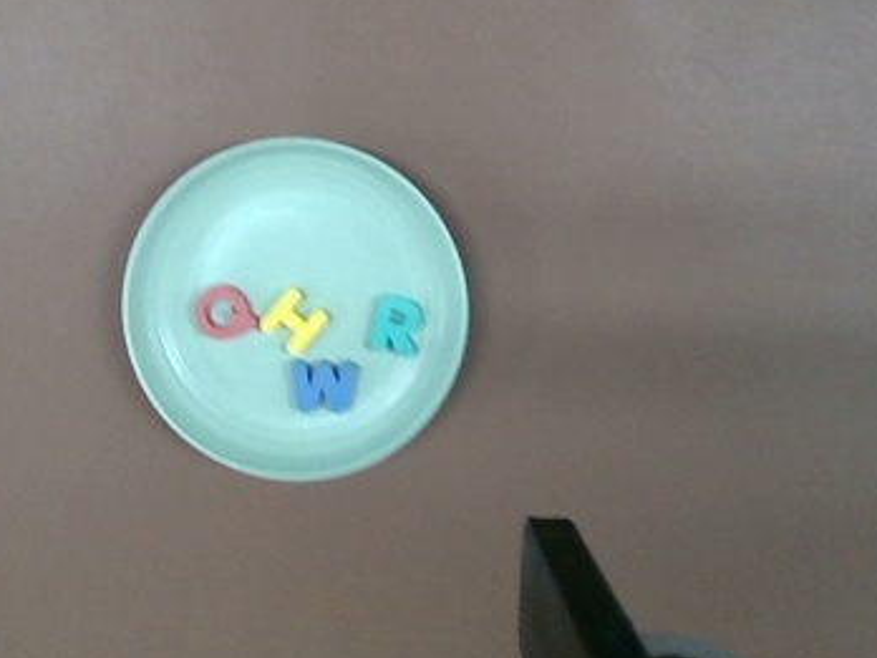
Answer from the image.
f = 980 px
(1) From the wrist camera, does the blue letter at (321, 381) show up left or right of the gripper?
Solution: I'd say right.
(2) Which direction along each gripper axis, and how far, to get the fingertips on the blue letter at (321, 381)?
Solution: Shift 2.4cm right, 8.4cm down and 41.3cm forward.
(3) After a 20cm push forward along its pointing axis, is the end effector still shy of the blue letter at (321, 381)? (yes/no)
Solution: Yes
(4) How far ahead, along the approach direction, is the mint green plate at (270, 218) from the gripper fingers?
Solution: Around 42.2cm to go.
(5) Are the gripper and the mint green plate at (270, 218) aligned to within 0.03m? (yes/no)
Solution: Yes
